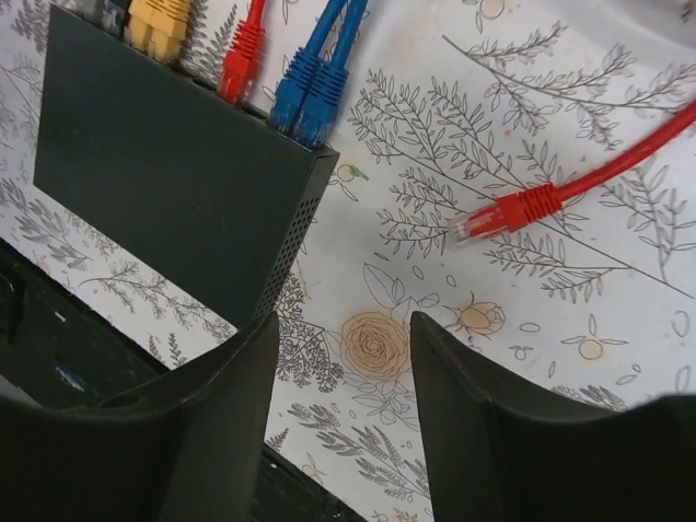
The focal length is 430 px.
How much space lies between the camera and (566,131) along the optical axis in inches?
6.40

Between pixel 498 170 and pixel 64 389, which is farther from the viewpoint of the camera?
pixel 64 389

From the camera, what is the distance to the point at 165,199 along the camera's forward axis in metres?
0.21

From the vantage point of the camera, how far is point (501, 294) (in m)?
0.19

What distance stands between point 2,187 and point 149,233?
0.16 metres

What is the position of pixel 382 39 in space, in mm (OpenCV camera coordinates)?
(14, -91, 178)

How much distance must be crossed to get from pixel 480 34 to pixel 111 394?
33.7 centimetres

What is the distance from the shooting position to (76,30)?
0.21 meters

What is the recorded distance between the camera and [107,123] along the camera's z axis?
213 mm

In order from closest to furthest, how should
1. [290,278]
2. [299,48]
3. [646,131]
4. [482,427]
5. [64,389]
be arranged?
1. [482,427]
2. [646,131]
3. [299,48]
4. [290,278]
5. [64,389]

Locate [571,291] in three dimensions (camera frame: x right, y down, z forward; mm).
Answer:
(93, 13, 178)

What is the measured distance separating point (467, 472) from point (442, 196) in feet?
0.42

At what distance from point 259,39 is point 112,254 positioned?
0.563 feet

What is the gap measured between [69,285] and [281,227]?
0.667ft

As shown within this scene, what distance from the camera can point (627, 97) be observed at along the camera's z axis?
153 mm

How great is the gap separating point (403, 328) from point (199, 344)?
134mm

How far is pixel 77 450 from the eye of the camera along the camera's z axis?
0.04 meters

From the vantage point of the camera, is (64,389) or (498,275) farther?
(64,389)

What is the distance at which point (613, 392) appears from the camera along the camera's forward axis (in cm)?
18.2

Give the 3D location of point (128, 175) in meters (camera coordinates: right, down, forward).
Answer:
(-0.111, -0.043, 0.217)

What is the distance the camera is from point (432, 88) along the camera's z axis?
0.18m

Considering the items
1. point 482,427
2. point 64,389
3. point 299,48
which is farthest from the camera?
point 64,389

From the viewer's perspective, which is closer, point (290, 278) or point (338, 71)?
point (338, 71)
